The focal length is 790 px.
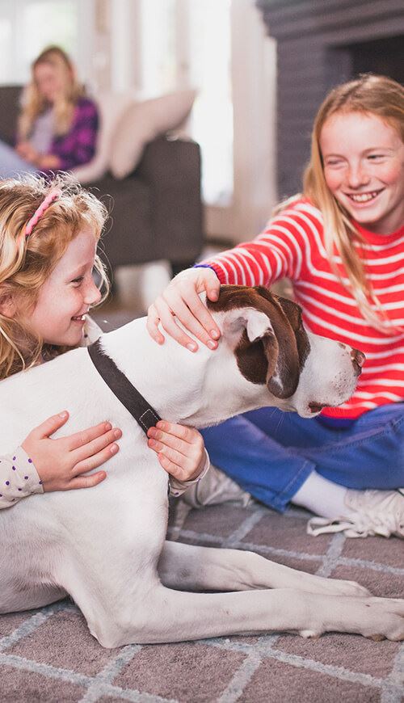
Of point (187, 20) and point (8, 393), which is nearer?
point (8, 393)

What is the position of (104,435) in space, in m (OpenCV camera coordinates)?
(-0.16, 0.14, 1.33)

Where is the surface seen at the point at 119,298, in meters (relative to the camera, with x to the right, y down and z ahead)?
(-0.47, -0.30, 4.48)

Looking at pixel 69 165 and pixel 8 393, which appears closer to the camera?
pixel 8 393

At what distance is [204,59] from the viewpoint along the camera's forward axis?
21.7 feet

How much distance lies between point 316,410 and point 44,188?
73 cm

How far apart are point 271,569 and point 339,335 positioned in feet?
2.21

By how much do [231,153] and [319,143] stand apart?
4.45m

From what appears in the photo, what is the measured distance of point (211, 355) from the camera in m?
1.33

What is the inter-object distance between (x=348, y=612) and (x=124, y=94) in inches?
149

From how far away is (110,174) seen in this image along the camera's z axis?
14.5ft

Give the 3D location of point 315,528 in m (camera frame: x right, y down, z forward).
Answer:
(0.27, 0.42, 1.89)

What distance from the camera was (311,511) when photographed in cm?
196

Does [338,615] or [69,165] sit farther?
[69,165]

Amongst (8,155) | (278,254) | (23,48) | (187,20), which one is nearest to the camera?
(278,254)

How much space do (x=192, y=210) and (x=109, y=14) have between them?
3.77 m

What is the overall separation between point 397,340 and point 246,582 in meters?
0.75

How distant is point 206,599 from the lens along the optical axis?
4.45 ft

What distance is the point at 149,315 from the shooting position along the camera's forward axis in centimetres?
139

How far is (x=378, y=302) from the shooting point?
1944mm

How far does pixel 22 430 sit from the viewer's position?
1369 mm

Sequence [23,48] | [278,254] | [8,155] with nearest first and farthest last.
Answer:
1. [278,254]
2. [8,155]
3. [23,48]

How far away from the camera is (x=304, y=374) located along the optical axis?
4.68 feet
